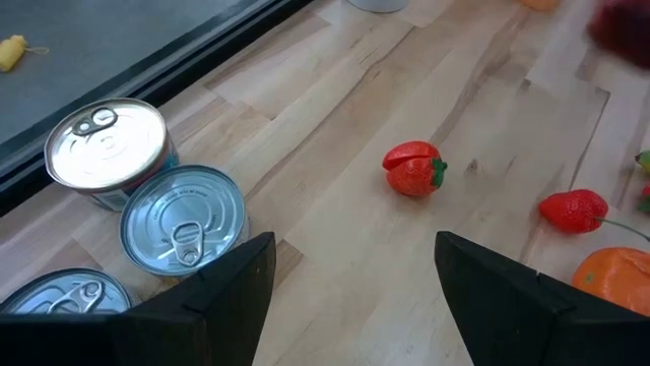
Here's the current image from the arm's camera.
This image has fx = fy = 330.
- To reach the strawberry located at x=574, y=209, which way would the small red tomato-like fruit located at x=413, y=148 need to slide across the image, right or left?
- Right
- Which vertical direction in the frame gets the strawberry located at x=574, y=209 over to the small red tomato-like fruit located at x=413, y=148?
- Up
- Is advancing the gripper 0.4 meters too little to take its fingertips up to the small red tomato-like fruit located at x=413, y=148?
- No
